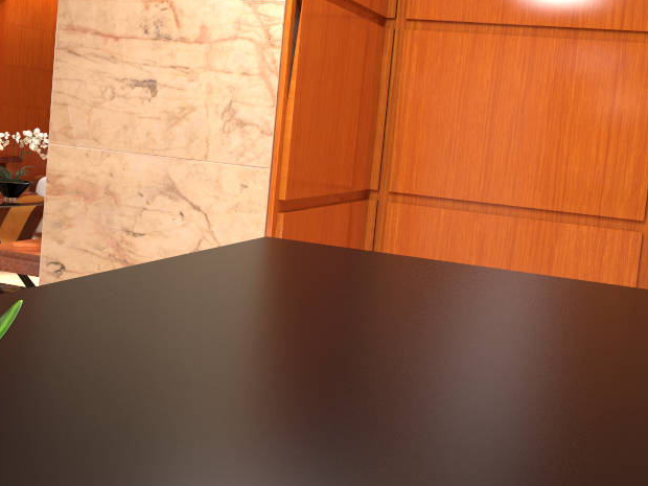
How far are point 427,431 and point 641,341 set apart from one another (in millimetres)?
525

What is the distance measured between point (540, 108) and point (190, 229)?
5.46ft

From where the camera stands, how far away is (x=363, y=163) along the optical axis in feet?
13.7

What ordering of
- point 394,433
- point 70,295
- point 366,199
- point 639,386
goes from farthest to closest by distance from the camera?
point 366,199
point 70,295
point 639,386
point 394,433

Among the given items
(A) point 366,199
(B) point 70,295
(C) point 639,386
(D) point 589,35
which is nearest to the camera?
(C) point 639,386

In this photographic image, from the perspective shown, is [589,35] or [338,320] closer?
[338,320]

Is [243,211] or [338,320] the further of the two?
[243,211]

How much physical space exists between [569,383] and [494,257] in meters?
3.30

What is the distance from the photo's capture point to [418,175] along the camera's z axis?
426 centimetres

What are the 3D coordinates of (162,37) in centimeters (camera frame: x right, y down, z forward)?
(-60, -76, 339)

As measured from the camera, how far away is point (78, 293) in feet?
3.71

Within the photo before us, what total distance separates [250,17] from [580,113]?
157 cm

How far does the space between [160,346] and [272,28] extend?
2.48 m

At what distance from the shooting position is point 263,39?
325 cm

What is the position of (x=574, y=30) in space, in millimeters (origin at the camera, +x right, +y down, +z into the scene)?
(1090, -924, 3986)

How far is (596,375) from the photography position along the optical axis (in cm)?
96

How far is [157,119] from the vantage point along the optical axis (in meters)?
3.42

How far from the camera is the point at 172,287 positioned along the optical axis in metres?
1.22

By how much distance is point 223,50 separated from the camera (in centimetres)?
331

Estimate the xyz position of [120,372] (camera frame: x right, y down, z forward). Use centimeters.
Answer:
(-18, 11, 82)

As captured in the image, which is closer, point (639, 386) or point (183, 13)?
point (639, 386)

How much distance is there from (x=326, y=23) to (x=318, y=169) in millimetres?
566

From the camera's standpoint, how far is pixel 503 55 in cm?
407
